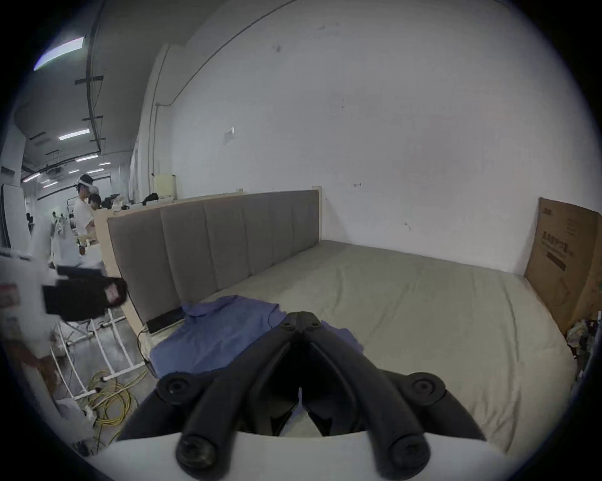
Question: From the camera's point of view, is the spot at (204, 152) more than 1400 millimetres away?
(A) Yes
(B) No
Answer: (A)

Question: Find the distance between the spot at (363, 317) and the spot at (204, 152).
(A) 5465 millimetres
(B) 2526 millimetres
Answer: (B)

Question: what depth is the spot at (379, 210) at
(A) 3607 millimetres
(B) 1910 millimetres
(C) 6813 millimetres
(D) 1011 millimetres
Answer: (D)

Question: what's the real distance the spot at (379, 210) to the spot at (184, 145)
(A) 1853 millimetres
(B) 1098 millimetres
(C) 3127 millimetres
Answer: (C)

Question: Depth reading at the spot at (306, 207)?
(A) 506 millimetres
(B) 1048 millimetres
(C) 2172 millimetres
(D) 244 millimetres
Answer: (B)

